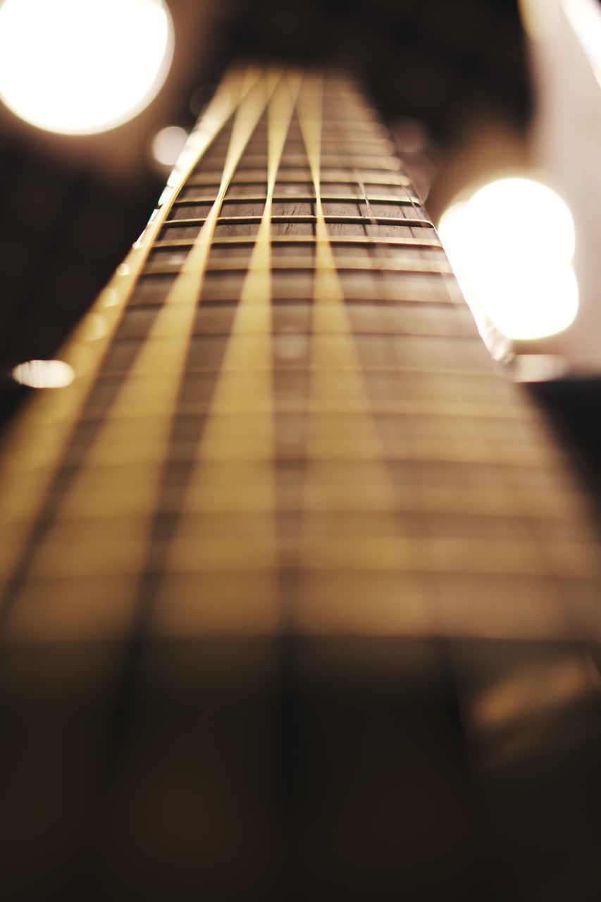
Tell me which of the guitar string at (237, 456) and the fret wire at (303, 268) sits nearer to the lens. guitar string
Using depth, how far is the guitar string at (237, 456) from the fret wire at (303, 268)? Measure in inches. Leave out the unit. 1.5
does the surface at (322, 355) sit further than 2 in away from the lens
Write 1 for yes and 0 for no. 1
